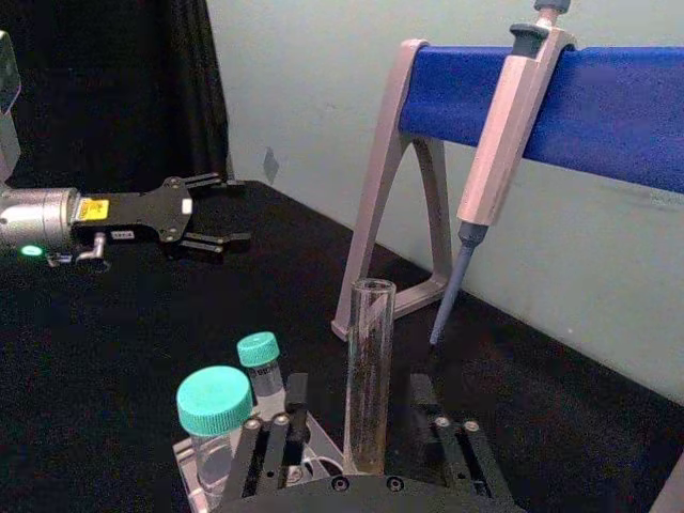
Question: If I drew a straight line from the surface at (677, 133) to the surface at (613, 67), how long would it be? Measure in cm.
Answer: About 5.0 cm.

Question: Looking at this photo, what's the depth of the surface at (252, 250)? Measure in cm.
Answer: About 62.2 cm.

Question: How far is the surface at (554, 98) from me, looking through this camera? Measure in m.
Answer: About 0.253 m.

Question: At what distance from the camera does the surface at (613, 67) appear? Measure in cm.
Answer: About 22.9 cm.

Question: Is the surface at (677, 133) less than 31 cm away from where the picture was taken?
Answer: Yes.

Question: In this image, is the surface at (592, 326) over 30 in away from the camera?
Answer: No.

